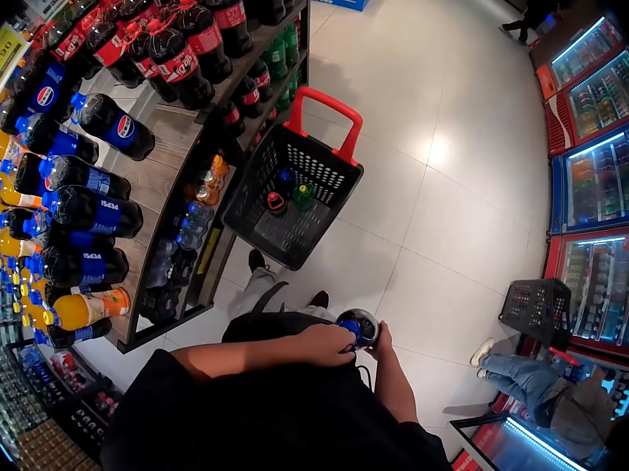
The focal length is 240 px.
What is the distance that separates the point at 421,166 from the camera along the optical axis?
1456 millimetres

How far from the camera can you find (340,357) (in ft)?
1.233

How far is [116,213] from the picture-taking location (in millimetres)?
432

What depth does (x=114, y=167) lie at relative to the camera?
1.760 feet

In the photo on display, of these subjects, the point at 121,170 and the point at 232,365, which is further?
the point at 121,170

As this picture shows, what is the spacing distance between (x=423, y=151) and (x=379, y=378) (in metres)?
1.456

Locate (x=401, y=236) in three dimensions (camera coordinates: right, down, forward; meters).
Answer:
(0.534, 0.008, 1.427)

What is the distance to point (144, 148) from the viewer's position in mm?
543

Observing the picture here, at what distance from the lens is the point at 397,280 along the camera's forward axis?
1435 mm

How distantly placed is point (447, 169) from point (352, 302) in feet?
3.687

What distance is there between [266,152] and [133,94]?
570mm

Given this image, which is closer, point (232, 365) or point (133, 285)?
point (232, 365)

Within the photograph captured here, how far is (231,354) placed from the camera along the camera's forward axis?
32.2cm

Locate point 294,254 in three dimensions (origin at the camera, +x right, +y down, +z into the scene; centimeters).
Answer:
(-10.9, 10.3, 130.5)

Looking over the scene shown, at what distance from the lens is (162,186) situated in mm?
565

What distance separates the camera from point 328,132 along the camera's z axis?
1548 millimetres

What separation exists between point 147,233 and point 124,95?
1.535 ft

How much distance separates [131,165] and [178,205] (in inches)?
9.51

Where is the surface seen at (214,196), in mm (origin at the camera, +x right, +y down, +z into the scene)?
(-393, -154, 893)

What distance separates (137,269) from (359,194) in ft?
3.969
